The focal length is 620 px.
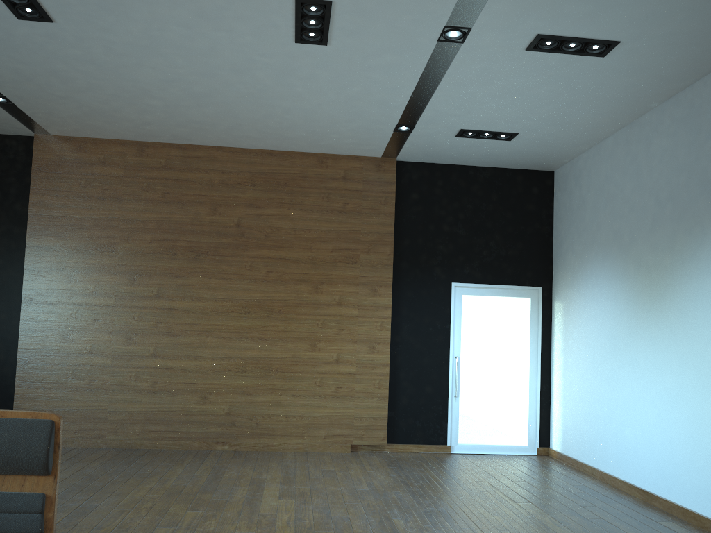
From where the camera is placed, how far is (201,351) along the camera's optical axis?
7.45 m

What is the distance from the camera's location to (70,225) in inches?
291

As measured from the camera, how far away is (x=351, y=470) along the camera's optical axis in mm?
6559

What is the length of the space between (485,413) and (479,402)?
16 cm

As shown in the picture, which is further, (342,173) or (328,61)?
(342,173)

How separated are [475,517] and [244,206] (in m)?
4.57

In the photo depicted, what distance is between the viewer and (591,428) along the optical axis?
22.4ft

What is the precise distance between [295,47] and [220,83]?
1093mm

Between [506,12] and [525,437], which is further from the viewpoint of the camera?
[525,437]

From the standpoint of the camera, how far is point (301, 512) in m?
4.92

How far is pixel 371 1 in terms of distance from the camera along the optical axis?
422 centimetres

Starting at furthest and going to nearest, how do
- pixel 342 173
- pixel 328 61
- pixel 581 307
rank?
pixel 342 173 → pixel 581 307 → pixel 328 61

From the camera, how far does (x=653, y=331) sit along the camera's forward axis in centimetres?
575

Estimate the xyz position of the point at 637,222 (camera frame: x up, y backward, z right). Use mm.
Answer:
(718, -6089, 2794)

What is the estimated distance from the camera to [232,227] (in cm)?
758

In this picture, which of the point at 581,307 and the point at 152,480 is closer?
the point at 152,480

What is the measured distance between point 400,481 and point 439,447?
1.70m

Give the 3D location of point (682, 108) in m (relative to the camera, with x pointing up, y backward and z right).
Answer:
(1.65, -5.46, 2.90)

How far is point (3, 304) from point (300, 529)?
503 centimetres

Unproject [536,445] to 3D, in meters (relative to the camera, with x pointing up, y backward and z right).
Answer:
(-1.93, -7.88, 2.32)

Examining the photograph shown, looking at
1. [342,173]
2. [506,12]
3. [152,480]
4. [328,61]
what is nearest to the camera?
[506,12]

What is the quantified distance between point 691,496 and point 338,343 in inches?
160

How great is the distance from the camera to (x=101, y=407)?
7292mm
